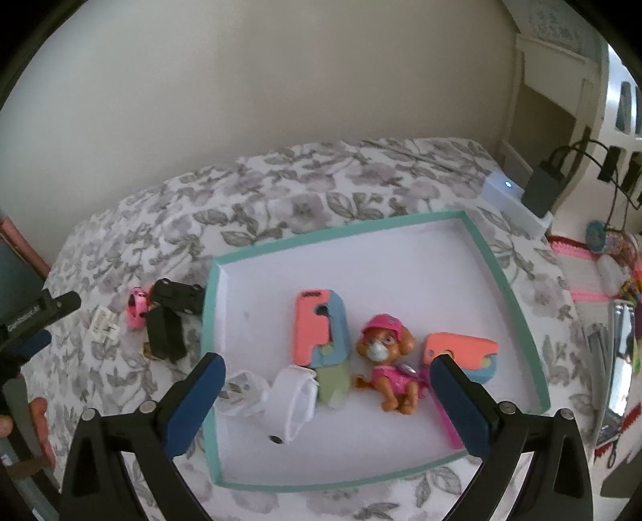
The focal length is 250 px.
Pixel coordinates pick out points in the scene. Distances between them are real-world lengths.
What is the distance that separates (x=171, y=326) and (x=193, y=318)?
3.3cm

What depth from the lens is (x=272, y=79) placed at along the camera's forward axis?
1.117 ft

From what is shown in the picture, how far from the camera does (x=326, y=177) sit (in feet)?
1.15

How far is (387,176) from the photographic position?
0.33 meters

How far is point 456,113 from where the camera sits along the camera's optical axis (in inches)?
14.50

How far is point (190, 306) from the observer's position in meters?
0.25

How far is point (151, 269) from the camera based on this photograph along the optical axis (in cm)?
31.4

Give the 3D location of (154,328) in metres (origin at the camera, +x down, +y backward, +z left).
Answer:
(0.048, -0.212, 0.180)

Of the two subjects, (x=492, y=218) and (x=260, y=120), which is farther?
(x=260, y=120)

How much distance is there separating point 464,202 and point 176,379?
1.379 ft

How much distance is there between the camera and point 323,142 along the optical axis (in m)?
0.42

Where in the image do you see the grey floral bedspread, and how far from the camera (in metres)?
[321,180], 0.348 metres

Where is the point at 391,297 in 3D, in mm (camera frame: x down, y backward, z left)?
(15, -233, -64)

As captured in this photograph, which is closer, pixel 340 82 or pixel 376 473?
pixel 376 473

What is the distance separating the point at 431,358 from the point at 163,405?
18.0 centimetres

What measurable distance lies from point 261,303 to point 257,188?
213 mm

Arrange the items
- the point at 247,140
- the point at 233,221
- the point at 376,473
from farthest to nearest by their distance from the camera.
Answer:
the point at 247,140 > the point at 233,221 > the point at 376,473

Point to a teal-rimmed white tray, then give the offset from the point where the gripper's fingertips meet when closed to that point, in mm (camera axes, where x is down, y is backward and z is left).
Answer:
(441,280), offset (-38, -104, -118)

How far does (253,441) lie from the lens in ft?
0.59
